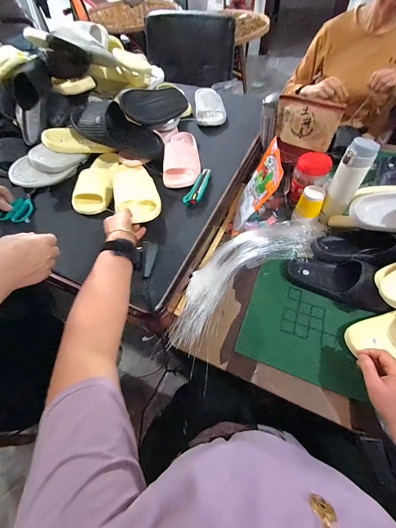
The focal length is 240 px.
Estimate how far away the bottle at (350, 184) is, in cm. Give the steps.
Edge pixels: (368, 138), (324, 222)
Physical span ≈ 24.0 cm
Span in pixels = √((368 − 324)² + (222 − 138)²) = 95 px
Distance from the camera = focal length × physical span / span in pixels = 240 × 24.0 / 95 = 60.6 cm
